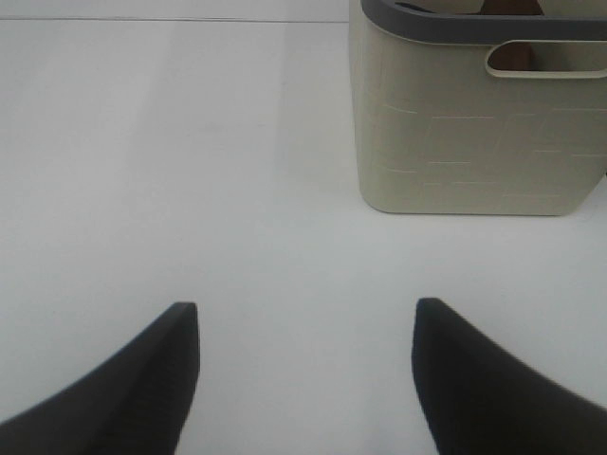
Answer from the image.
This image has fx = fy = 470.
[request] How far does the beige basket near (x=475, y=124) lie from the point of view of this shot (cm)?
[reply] 35.6
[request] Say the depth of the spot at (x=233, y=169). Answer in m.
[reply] 0.503
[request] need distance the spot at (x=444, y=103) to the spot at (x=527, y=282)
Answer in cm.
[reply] 18.0
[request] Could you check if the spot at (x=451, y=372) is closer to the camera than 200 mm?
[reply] yes
